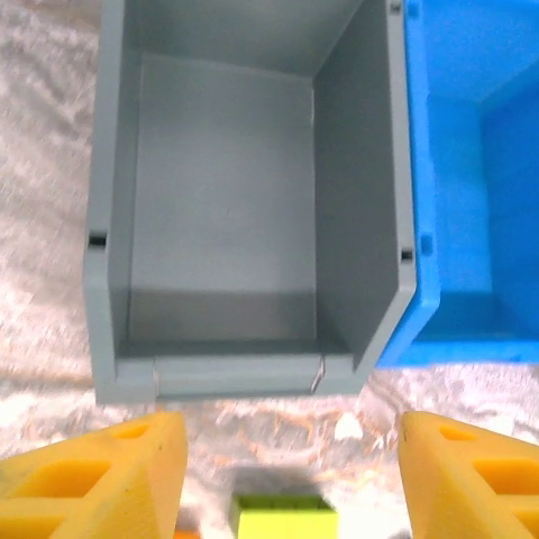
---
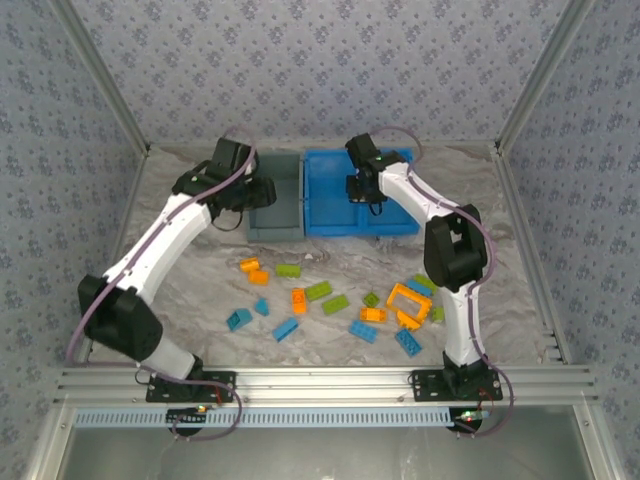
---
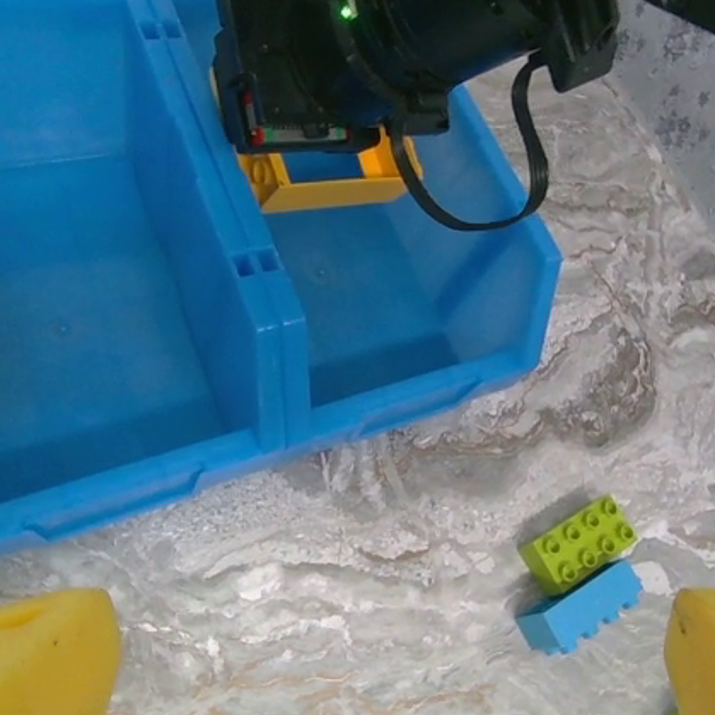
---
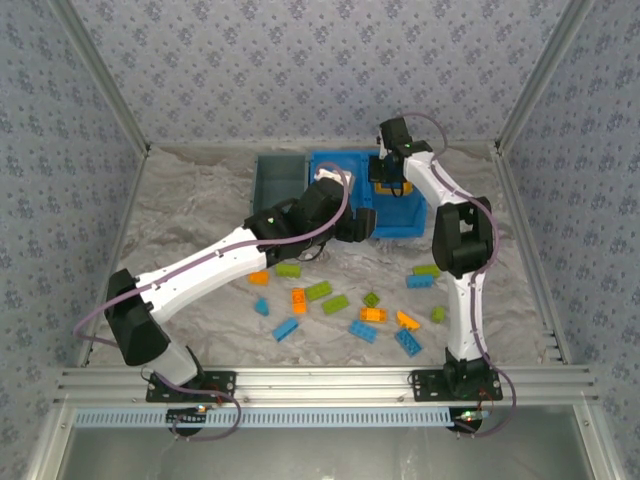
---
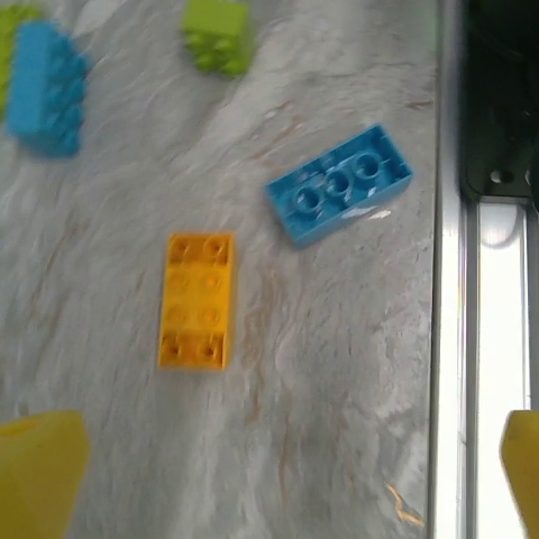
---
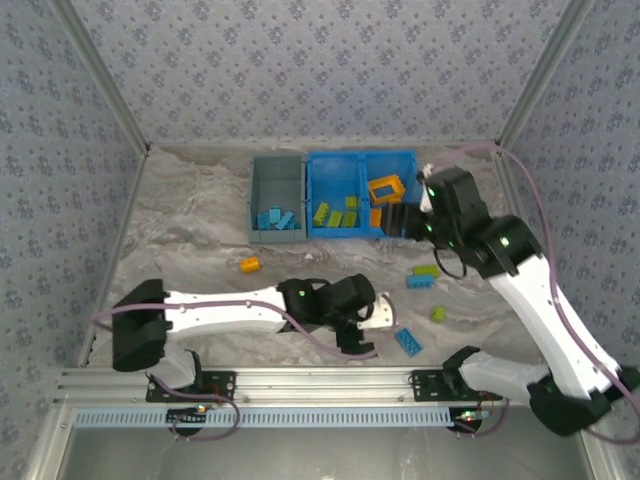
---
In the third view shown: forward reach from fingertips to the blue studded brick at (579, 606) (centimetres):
19.5
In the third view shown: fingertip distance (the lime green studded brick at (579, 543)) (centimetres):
31.1
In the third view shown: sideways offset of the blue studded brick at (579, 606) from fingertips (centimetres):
right by 10.0
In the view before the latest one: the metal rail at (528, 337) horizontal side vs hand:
right
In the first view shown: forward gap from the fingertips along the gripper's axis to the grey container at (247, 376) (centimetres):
12.4
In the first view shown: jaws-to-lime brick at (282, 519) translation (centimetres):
left by 0.5, down by 17.8 and forward by 10.5
